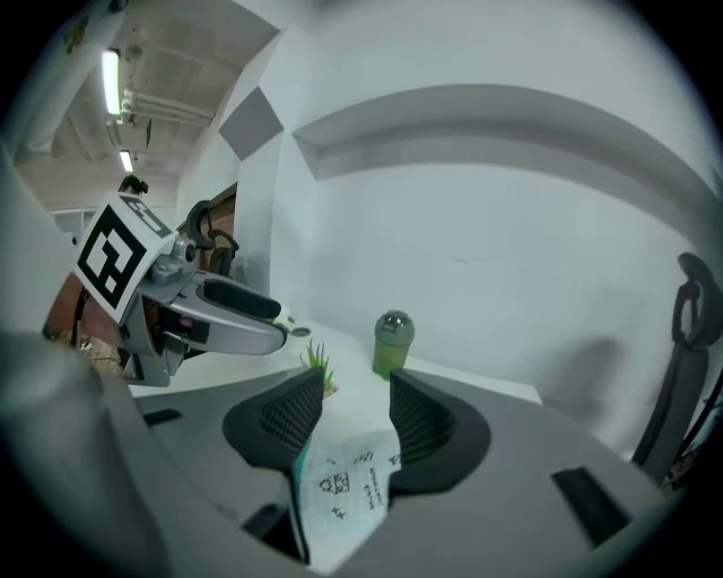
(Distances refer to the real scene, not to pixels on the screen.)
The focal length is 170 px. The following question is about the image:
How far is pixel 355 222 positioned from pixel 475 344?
0.565m

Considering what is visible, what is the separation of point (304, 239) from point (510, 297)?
0.747m

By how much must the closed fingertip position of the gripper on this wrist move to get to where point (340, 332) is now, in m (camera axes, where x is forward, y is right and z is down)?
(0.467, -0.063, 0.111)

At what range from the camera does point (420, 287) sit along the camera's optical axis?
510 millimetres

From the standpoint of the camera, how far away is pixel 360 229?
1.924 ft

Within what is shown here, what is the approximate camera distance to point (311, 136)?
52.2 cm

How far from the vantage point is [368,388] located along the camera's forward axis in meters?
0.332

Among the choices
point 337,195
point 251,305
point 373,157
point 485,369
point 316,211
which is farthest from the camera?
point 316,211

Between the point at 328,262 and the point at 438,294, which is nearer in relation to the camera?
the point at 438,294

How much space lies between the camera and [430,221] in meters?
0.467

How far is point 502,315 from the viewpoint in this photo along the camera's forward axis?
39.8 cm

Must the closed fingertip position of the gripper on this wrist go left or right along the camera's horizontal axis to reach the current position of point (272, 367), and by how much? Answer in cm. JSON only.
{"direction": "left", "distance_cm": 19.9}

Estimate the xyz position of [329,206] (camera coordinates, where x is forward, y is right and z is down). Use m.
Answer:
(0.643, -0.126, -0.318)

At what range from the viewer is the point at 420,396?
0.074 m

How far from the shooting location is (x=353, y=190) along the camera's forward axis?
0.580 meters

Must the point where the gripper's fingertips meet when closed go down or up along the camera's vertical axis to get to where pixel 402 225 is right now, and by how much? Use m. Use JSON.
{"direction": "up", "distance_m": 0.242}

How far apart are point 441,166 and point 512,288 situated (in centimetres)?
40.6

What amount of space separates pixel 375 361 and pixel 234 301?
31.8cm

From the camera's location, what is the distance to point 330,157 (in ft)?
1.992

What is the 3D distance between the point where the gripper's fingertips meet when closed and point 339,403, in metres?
0.250

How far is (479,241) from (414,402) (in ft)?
1.582

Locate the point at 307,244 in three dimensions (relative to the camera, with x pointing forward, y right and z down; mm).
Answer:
(702, -227, -175)

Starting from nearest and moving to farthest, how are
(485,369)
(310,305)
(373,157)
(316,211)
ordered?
(485,369)
(373,157)
(316,211)
(310,305)

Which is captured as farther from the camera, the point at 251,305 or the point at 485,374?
the point at 485,374

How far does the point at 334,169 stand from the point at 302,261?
1.314 ft

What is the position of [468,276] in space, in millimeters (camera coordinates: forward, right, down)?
(437, 304, -26)

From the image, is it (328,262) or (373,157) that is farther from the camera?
(328,262)
